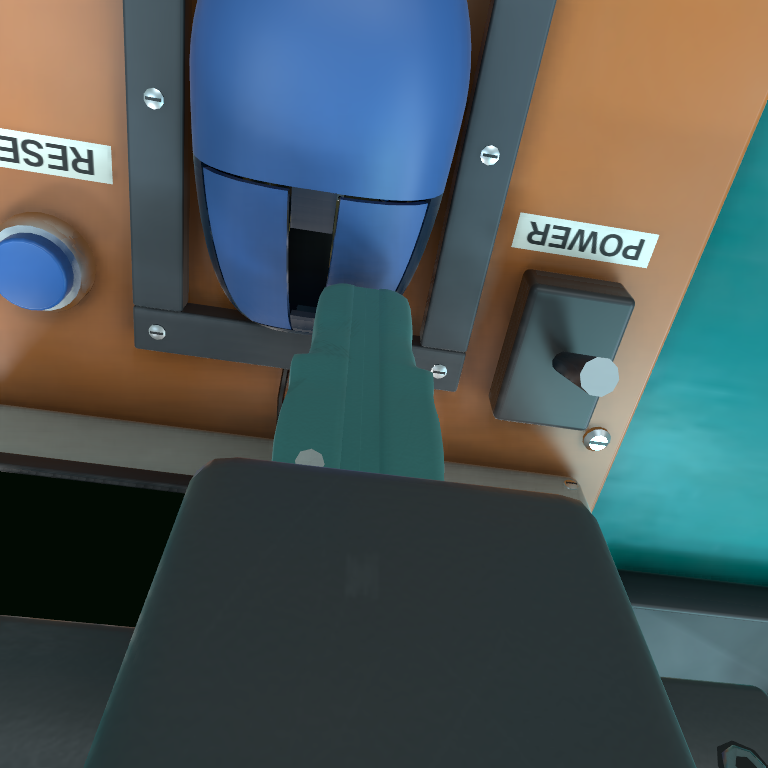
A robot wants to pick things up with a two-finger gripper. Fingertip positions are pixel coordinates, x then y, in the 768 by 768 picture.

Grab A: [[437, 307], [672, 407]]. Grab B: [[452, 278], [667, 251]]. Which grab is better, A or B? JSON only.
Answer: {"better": "A", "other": "slips"}

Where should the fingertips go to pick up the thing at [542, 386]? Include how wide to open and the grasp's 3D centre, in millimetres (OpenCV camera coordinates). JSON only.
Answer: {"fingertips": [[470, 345], [645, 370]], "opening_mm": 53, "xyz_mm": [51, -8, 196]}

